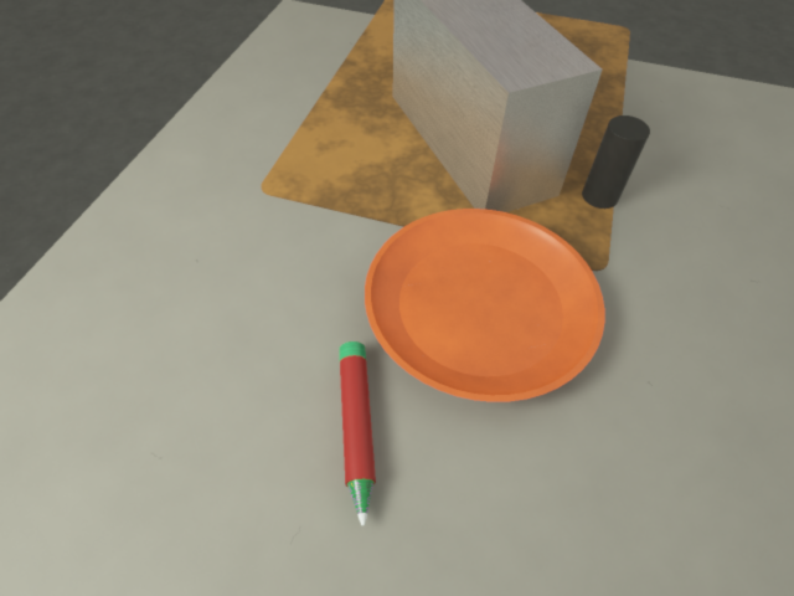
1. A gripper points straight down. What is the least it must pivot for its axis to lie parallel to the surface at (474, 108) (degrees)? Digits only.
0
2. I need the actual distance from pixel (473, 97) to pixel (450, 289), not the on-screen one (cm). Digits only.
15.0
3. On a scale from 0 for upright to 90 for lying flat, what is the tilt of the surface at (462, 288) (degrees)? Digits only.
90
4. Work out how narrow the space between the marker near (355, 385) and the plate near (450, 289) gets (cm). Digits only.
1.1
